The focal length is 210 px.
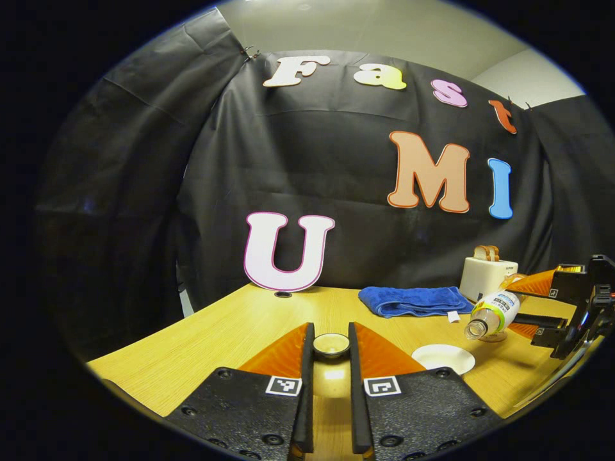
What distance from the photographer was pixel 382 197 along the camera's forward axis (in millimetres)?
684

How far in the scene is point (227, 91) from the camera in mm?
709

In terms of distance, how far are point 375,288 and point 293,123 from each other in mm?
759

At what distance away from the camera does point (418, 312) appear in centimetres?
45.7

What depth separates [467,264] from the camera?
596mm

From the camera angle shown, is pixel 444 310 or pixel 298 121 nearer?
pixel 444 310

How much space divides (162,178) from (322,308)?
71.3 cm

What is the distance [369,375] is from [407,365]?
22 millimetres

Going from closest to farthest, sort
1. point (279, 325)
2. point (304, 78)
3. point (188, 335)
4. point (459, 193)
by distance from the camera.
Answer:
point (188, 335), point (279, 325), point (459, 193), point (304, 78)

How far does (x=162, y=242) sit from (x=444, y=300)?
96.3 centimetres

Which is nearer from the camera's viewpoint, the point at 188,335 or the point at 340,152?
the point at 188,335

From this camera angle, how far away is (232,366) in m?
0.22

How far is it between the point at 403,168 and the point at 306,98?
51.8cm

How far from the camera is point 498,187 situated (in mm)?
605

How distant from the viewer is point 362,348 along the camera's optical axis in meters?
0.10

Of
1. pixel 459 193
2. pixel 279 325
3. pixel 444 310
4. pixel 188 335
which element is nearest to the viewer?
pixel 188 335

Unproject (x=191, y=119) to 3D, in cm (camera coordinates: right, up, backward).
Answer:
(-48.3, 49.8, -61.5)

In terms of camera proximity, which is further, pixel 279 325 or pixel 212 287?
pixel 212 287

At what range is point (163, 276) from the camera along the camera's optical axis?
0.60 metres

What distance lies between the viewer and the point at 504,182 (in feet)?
1.95

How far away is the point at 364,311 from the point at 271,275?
337 millimetres

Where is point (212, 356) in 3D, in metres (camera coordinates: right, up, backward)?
(-0.155, -0.215, -0.236)

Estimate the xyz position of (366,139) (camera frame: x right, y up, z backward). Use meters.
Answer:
(0.209, 0.383, -0.670)
